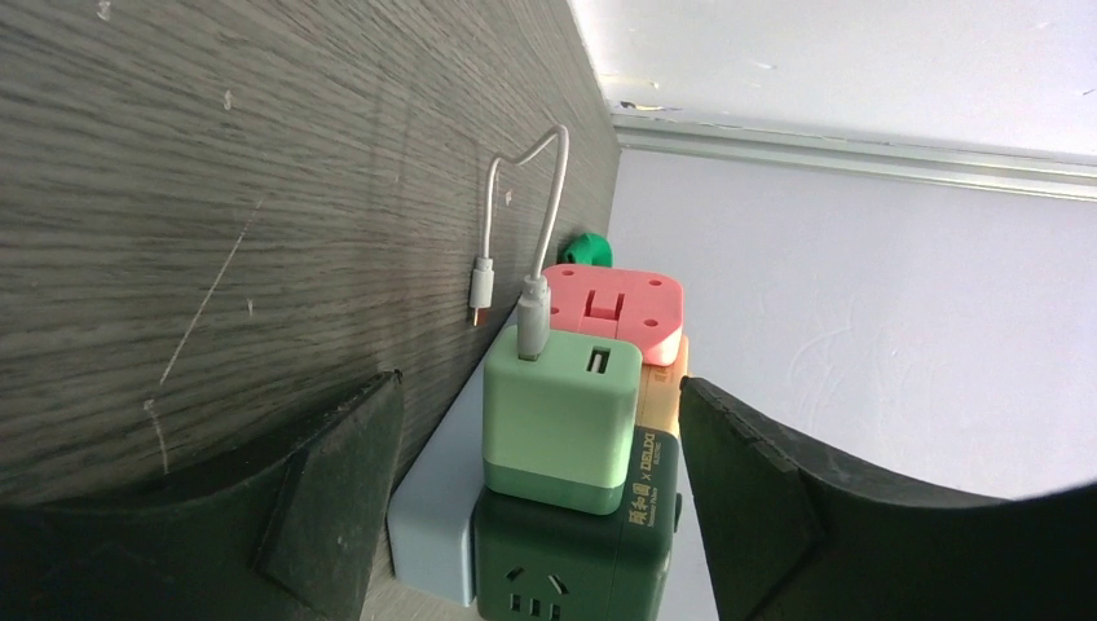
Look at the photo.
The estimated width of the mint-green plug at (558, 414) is 0.040 meters.
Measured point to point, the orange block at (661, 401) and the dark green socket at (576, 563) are 0.074 meters apart.
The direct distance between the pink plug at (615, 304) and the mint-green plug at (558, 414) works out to 0.095 meters.
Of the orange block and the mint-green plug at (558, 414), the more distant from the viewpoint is the orange block.
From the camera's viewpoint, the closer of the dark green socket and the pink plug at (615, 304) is the dark green socket.
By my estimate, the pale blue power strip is 0.170 meters from the camera.
